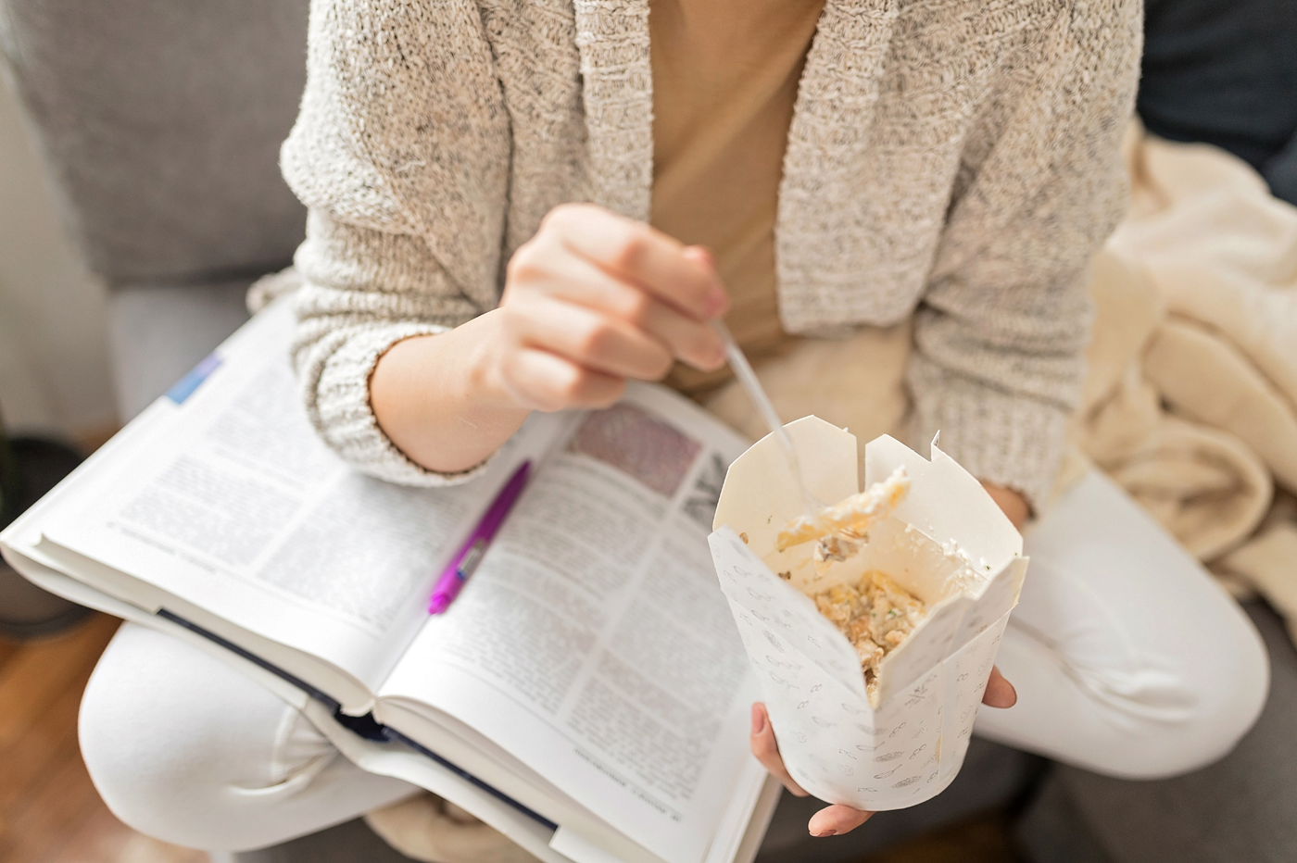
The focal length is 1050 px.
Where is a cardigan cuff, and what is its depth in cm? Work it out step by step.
Location: (357, 412)
Edge pixels: (333, 344), (409, 485)
Size in pixels = √((409 − 333)² + (485 − 344)²) = 160 px
Physical size ≈ 7.9 cm
Distance = focal length × physical size ÷ size in pixels = 1050 × 7.9 ÷ 160 = 51.8 cm
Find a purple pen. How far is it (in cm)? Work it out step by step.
Location: (477, 542)
Edge pixels: (431, 613), (529, 461)
Size in pixels = √((529 − 431)² + (613 − 461)²) = 181 px
Physical size ≈ 9.9 cm
Distance = focal length × physical size ÷ size in pixels = 1050 × 9.9 ÷ 181 = 57.4 cm
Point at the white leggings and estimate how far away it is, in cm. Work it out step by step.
Location: (1061, 655)
Edge pixels: (90, 763), (1252, 636)
Size in pixels = √((1252 − 90)² + (763 − 636)²) = 1169 px
Physical size ≈ 68.1 cm
Distance = focal length × physical size ÷ size in pixels = 1050 × 68.1 ÷ 1169 = 61.2 cm
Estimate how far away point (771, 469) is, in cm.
43.3
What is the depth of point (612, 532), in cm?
59.4
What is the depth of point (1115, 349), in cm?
71.4
